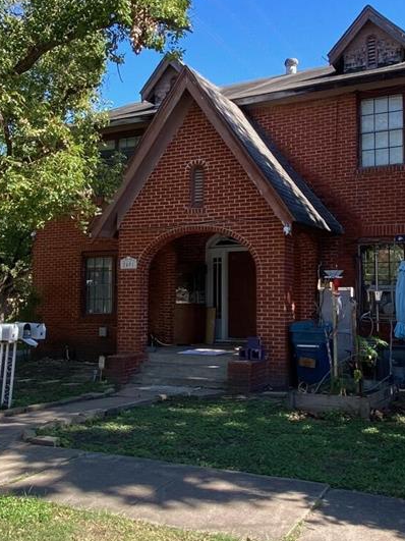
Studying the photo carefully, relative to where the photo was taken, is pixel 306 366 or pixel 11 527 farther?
pixel 306 366

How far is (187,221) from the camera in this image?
12.1m

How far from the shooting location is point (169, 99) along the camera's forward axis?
1206 cm

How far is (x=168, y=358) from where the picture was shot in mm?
12190

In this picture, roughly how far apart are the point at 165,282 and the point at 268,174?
4.63 m

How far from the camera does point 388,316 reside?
473 inches

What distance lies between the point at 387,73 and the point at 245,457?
342 inches

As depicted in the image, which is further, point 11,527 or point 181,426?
point 181,426

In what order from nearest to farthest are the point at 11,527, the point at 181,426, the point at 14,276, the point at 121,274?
1. the point at 11,527
2. the point at 181,426
3. the point at 121,274
4. the point at 14,276

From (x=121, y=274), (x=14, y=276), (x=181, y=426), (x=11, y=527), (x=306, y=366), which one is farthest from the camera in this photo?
(x=14, y=276)

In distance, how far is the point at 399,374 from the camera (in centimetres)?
1118

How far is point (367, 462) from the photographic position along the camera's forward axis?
6164 millimetres

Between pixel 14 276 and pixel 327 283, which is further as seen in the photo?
pixel 14 276

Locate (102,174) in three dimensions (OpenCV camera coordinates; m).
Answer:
(-2.32, -2.23, 14.29)

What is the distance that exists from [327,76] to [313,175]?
2373mm

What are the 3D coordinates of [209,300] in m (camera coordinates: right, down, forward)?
(0.17, 0.74, 15.32)

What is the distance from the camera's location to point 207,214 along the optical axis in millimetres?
11899

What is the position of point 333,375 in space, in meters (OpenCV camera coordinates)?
(1.92, 1.54, 8.86)

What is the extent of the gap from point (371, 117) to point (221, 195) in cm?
367

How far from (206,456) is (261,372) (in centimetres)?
446

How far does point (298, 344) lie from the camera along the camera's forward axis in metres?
10.8

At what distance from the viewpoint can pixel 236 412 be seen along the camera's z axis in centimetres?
882

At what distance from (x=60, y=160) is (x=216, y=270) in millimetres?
7209
